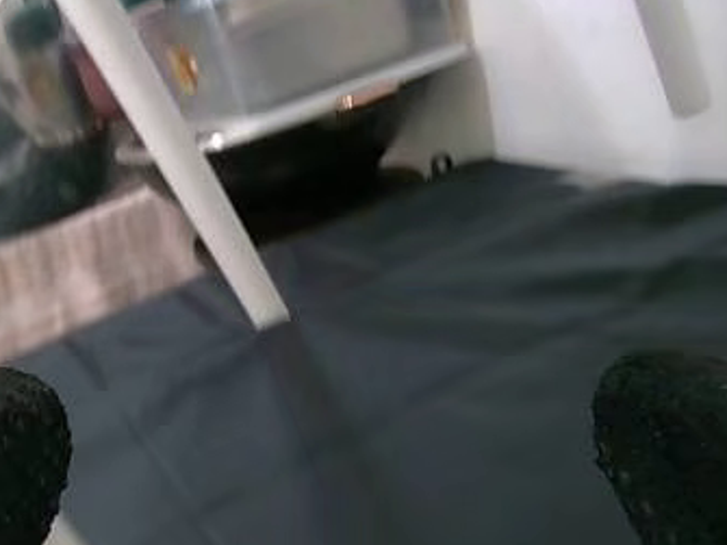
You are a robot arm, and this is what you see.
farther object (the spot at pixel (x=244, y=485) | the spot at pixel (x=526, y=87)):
The spot at pixel (x=526, y=87).
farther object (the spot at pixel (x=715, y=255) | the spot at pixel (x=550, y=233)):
The spot at pixel (x=550, y=233).
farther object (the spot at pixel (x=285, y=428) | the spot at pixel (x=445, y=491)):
The spot at pixel (x=285, y=428).
